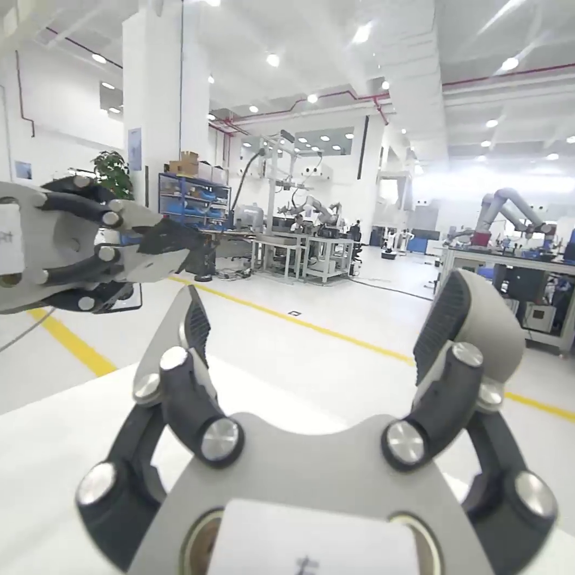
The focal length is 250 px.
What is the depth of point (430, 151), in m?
6.06
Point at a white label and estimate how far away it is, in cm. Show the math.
Position in the image: (261, 538)
Edges: (217, 537), (413, 537)
Size in pixels = 413 - 217 = 196 px
Real size ≈ 3.4 cm
Distance = focal length × real size / size in pixels = 250 × 3.4 / 196 = 4.3 cm
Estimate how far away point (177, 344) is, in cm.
8.3
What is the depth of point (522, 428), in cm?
143.3
